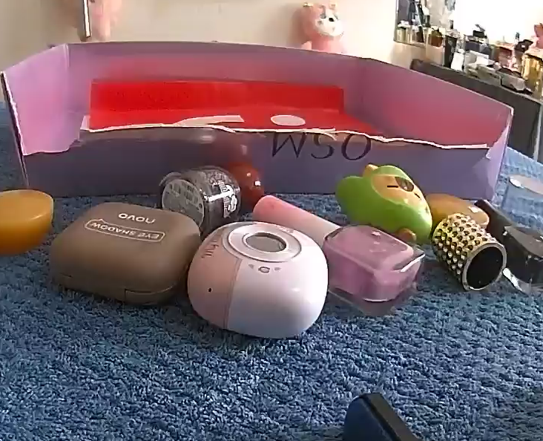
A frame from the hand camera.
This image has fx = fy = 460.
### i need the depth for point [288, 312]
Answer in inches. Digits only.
5.3

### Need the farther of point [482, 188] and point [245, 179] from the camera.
point [482, 188]

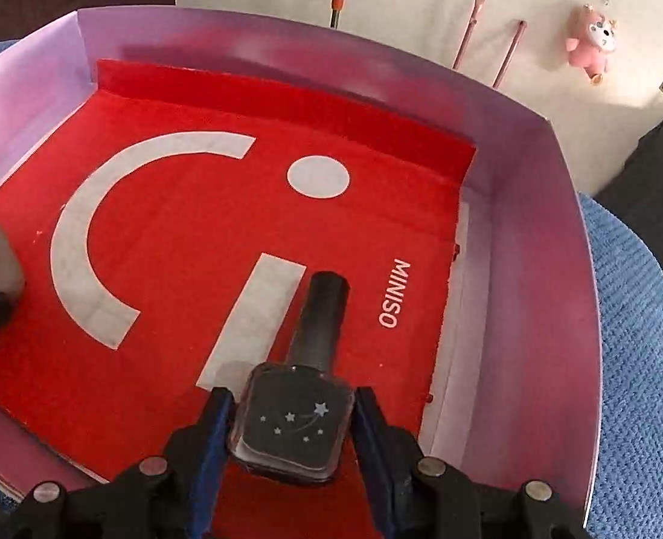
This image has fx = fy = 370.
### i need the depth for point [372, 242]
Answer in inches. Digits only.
6.9

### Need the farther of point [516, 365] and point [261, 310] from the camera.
point [261, 310]

